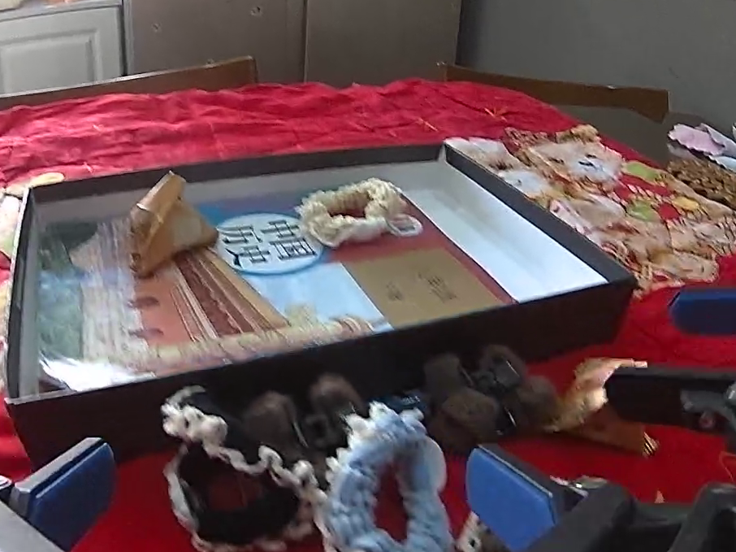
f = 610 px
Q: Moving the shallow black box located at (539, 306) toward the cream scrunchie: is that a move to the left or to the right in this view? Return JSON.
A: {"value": "left"}
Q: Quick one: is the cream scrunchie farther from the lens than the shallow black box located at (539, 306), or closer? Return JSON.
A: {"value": "farther"}
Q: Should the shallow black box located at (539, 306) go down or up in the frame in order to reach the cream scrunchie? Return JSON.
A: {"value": "up"}
